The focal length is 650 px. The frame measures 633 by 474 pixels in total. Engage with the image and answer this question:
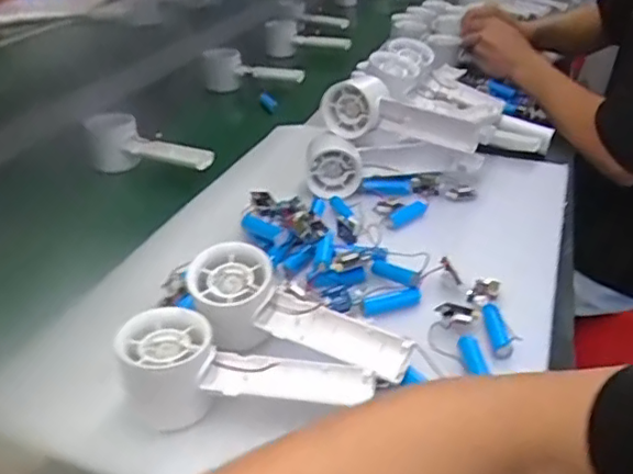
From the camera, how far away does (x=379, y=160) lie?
27.42 inches

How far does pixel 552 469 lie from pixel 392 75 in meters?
0.529

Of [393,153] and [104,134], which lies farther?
[104,134]

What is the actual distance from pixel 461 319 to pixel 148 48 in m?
1.056

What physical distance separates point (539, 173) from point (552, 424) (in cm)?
54.5

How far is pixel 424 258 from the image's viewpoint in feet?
1.748

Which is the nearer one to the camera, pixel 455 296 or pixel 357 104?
pixel 455 296

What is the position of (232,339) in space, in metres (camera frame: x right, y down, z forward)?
(-0.060, 0.073, 0.461)

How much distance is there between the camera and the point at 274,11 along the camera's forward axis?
52.75 inches

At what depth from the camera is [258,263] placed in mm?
454

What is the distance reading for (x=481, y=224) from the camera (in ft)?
2.416

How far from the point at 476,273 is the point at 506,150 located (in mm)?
155

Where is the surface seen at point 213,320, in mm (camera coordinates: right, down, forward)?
(-73, 59, 460)

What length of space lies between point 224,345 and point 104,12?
1.158 metres

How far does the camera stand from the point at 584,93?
87.9cm

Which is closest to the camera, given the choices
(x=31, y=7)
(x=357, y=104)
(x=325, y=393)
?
(x=325, y=393)

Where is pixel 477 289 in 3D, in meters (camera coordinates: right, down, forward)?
(0.130, 0.042, 0.527)

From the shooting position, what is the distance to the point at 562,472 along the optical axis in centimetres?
26.3

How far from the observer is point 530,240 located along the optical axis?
2.405 ft

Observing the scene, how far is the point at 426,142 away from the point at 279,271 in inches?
8.79

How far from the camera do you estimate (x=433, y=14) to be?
118.8 cm

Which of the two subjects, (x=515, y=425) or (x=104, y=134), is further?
(x=104, y=134)

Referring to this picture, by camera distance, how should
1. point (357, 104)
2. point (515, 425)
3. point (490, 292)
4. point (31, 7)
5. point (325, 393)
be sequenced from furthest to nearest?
point (31, 7) → point (357, 104) → point (490, 292) → point (325, 393) → point (515, 425)
